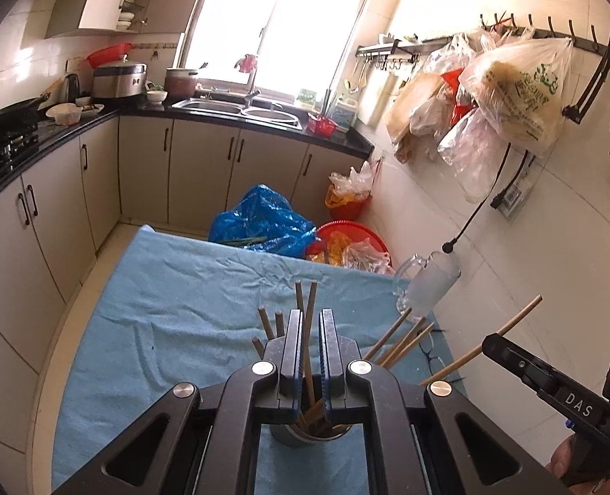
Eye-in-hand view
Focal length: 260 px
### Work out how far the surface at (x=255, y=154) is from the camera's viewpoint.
About 1.276 meters

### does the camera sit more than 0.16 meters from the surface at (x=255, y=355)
Yes

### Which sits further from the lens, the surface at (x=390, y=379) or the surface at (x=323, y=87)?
The surface at (x=323, y=87)

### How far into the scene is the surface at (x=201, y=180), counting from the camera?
About 1.323 meters

